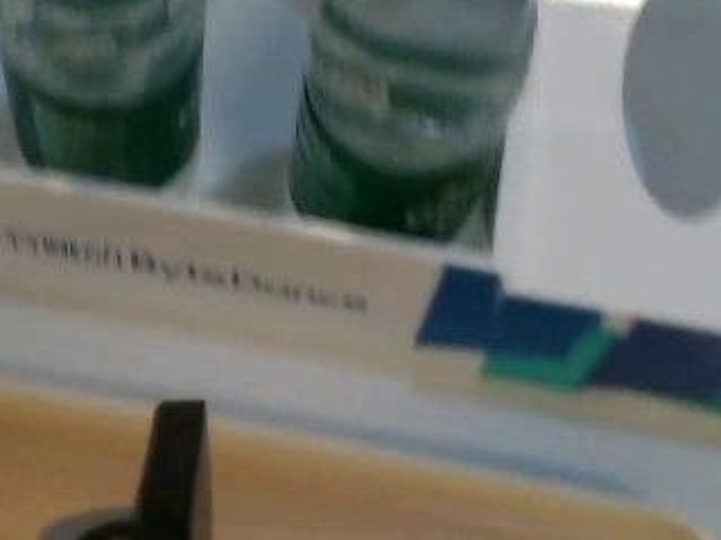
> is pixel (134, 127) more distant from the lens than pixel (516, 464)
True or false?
False
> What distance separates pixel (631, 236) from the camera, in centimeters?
It's roughly 40.8 centimeters from the lens.
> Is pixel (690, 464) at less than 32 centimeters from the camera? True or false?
False
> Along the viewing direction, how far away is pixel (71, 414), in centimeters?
It's about 43.8 centimeters away.
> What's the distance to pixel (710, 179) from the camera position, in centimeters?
Depth: 41.9 centimeters.
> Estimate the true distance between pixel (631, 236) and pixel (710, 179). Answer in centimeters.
Around 3.2 centimeters, point to point.
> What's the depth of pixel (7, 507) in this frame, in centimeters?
The camera is 42.4 centimeters from pixel (7, 507).
